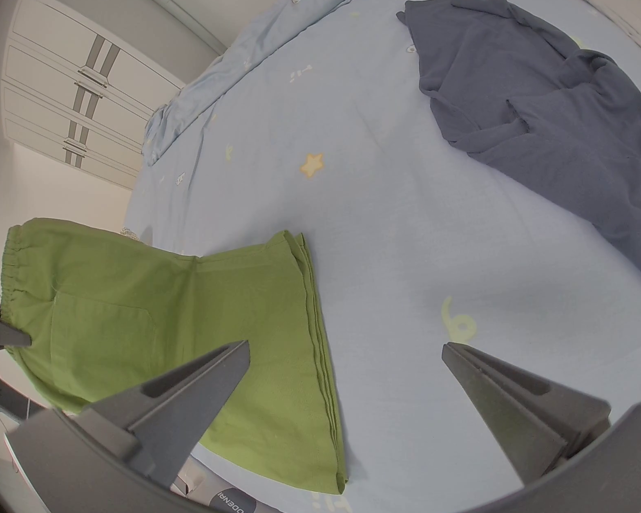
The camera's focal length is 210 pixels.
Relative to the camera, point (x=275, y=350) is deeper than point (x=425, y=180) by 0.048 m.
The camera sees point (x=301, y=377) at a depth of 0.194 m.
Comparing how far point (x=155, y=169) and point (x=309, y=387) are from the camera, the farther is point (x=155, y=169).
Point (x=398, y=234) has a depth from the camera of 0.174 m.
Along the camera's viewing axis, point (x=189, y=151) is 0.517 m out.
